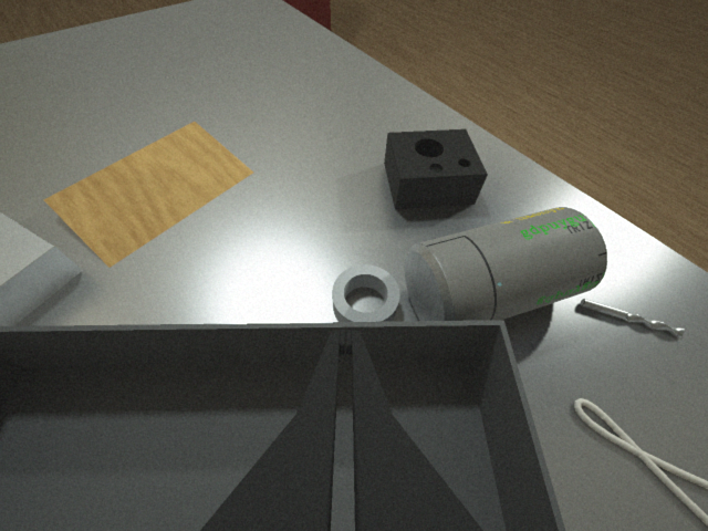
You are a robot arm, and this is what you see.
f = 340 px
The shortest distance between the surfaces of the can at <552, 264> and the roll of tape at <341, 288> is 0.9 centimeters.
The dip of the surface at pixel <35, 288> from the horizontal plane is 90 degrees.
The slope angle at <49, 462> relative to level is 0 degrees.
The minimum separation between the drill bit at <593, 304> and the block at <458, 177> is 12.1 centimeters.
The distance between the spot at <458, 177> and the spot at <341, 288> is 14.3 centimeters.
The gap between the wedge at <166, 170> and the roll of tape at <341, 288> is 15.4 centimeters.
